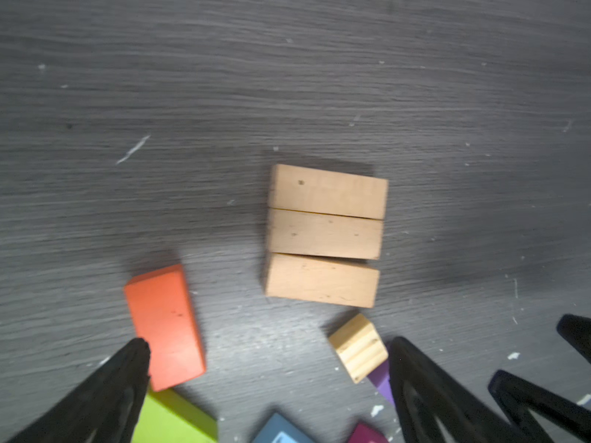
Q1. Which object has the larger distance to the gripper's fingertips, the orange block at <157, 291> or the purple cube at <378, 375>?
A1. the purple cube

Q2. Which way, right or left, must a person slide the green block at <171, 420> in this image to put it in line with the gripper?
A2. right

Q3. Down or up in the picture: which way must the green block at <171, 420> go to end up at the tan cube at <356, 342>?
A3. up

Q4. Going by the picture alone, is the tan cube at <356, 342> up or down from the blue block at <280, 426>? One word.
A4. up

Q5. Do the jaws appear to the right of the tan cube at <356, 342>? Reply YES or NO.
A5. NO

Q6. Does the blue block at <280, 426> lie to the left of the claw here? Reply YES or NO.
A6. NO

